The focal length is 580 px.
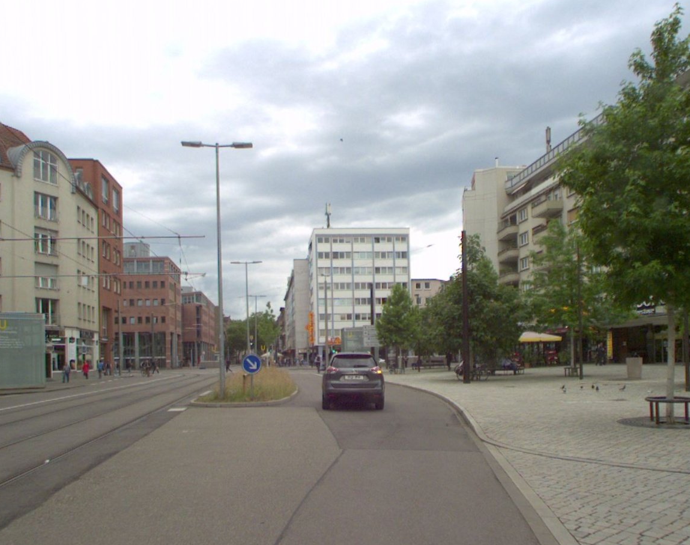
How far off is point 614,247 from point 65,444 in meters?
11.8

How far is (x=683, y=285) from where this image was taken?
11.8 m

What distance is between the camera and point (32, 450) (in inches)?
364

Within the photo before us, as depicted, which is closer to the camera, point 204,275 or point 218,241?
point 218,241

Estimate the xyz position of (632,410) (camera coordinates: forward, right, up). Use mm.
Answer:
(13965, 6815, -3289)

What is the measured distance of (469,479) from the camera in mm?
6941

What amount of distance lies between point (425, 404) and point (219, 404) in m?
6.66

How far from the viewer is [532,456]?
8554mm

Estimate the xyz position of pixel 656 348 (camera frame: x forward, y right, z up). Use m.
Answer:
(45.20, 23.54, -5.84)

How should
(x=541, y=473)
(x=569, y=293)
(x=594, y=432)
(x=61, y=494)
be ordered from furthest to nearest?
(x=569, y=293)
(x=594, y=432)
(x=541, y=473)
(x=61, y=494)

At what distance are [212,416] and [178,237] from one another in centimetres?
1619

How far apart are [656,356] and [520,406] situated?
34495 millimetres

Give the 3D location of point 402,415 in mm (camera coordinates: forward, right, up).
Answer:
(14980, 1485, -3711)

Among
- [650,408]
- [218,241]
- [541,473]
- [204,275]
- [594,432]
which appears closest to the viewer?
[541,473]

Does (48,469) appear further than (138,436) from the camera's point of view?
No

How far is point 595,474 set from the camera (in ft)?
23.3

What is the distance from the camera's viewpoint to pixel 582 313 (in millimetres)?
31701

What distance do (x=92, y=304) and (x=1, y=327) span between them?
24.6 metres

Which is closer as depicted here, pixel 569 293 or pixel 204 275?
pixel 204 275

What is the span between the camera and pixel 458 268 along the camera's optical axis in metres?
33.5

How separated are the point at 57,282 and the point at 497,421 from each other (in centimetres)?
4632

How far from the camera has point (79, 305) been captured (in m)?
52.6

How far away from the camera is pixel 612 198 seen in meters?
12.1
